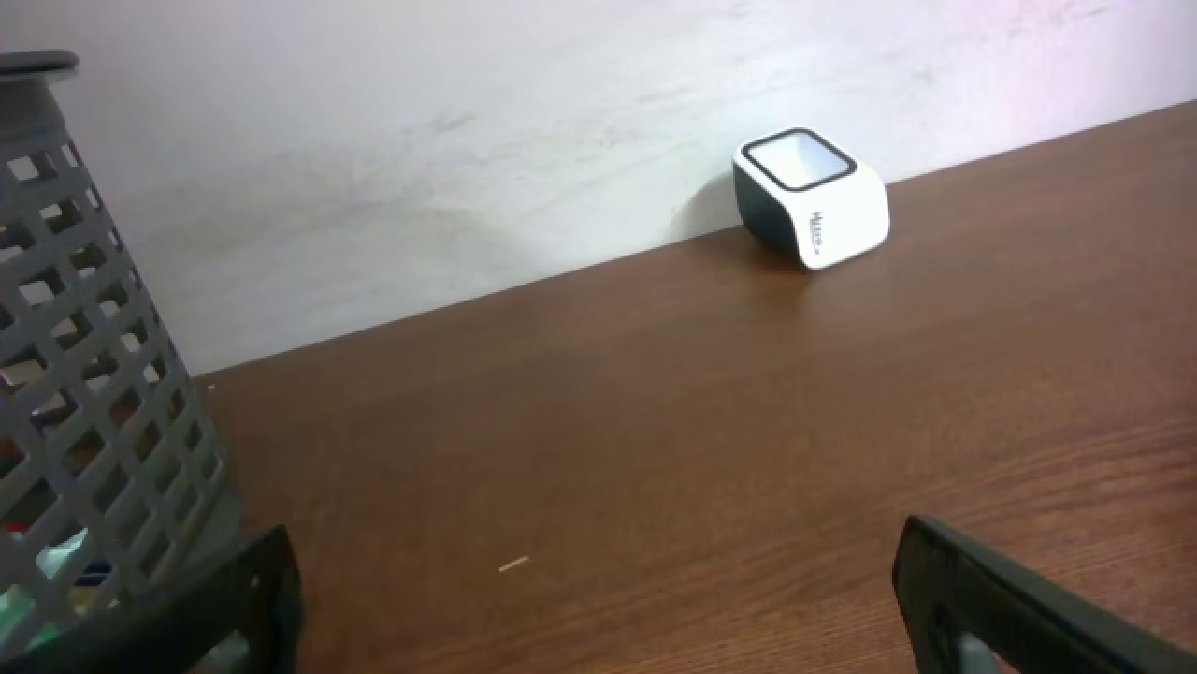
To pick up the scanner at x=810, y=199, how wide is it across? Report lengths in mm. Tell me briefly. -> Just about 120 millimeters.
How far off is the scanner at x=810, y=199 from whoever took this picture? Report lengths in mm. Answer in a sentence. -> The depth is 482 millimeters.
